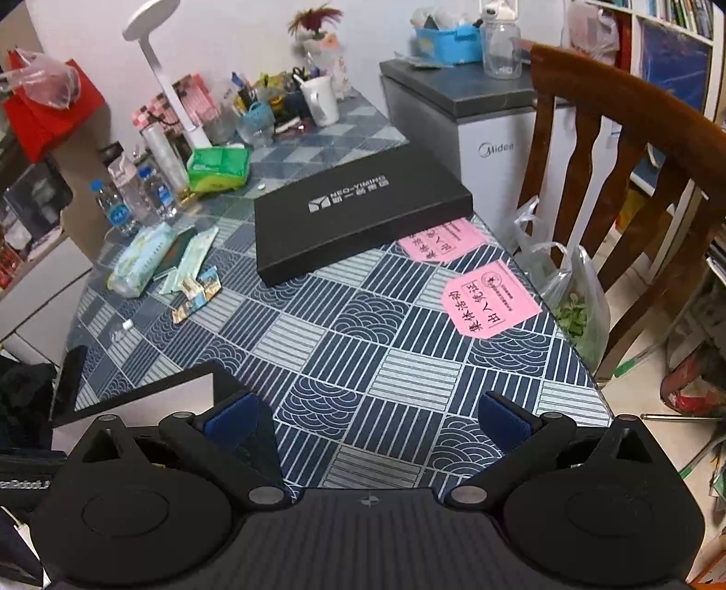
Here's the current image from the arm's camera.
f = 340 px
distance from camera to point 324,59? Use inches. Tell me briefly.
Looking through the camera, point 324,59 is about 33 inches away.
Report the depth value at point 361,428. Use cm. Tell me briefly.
Point 361,428 has a depth from the camera of 33 centimetres.
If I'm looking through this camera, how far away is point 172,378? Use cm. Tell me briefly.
The estimated depth of point 172,378 from the camera is 29 centimetres.
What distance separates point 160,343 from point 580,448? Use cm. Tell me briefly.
Going straight from point 160,343 to point 580,448 covers 55 centimetres.
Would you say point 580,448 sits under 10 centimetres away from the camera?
yes
